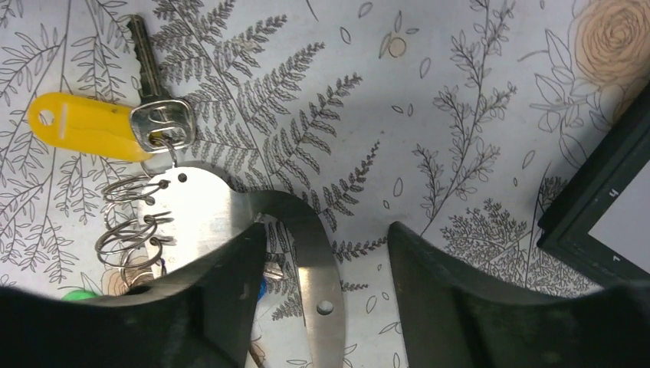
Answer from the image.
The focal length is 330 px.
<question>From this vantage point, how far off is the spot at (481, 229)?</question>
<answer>15.4 cm</answer>
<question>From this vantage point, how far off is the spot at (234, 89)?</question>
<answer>13.6 cm</answer>
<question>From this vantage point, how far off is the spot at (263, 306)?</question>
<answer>16.1 cm</answer>
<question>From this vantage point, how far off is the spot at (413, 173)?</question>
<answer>14.7 cm</answer>
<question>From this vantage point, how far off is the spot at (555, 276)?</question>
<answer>16.2 cm</answer>
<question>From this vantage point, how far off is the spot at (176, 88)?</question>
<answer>13.6 cm</answer>
